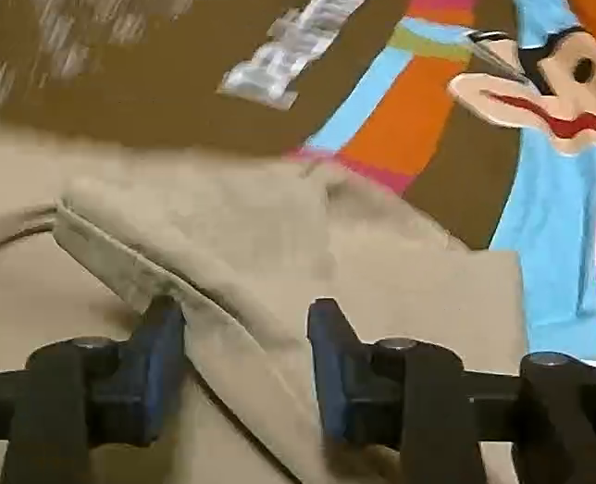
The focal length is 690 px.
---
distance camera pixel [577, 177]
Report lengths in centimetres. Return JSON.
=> {"value_cm": 51.2}
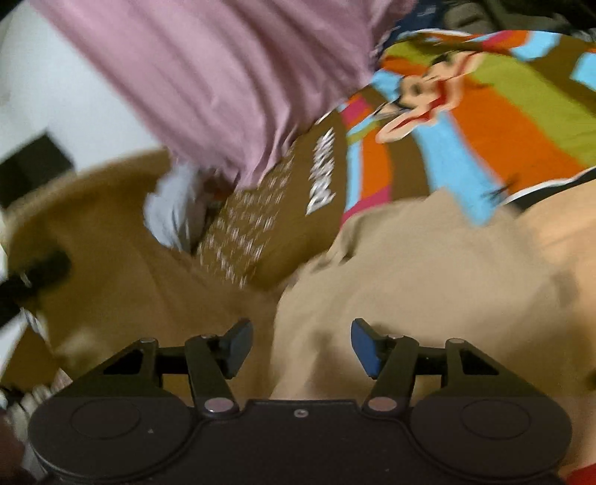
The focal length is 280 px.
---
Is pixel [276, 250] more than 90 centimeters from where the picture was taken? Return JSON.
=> {"value": false}
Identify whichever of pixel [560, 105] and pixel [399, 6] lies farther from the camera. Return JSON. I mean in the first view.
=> {"value": "pixel [399, 6]"}
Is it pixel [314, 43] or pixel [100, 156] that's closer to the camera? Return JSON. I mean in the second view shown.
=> {"value": "pixel [314, 43]"}
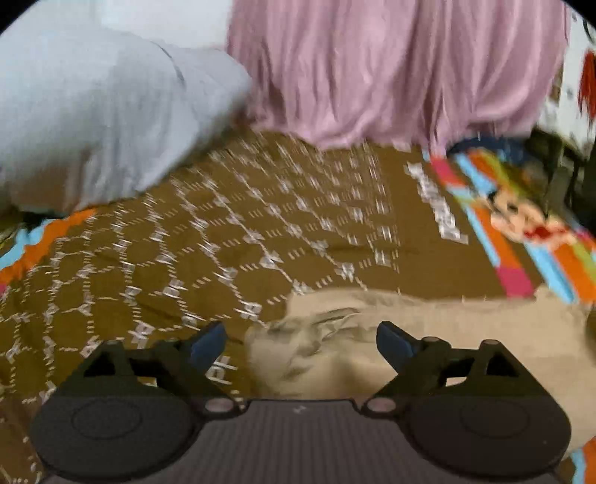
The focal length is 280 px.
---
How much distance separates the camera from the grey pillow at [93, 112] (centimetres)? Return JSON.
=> {"value_cm": 38.9}
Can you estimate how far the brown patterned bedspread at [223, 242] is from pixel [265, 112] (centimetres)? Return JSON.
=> {"value_cm": 97.1}
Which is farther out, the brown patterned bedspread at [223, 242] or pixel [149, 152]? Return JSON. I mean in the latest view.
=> {"value": "pixel [149, 152]"}
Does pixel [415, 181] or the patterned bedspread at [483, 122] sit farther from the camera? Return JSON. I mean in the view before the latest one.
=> {"value": "pixel [415, 181]"}
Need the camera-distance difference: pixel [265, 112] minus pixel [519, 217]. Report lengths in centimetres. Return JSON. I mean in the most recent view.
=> {"value_cm": 51.6}
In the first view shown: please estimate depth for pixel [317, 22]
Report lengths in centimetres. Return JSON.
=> {"value_cm": 74.4}
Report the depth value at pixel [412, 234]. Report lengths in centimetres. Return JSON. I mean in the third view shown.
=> {"value_cm": 52.3}
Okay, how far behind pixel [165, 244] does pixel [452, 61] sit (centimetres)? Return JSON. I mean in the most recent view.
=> {"value_cm": 51.0}
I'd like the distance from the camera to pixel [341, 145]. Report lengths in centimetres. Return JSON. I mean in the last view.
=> {"value_cm": 89.0}
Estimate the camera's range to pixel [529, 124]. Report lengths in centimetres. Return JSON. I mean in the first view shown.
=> {"value_cm": 59.2}
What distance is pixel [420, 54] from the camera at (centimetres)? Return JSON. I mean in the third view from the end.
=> {"value_cm": 71.3}
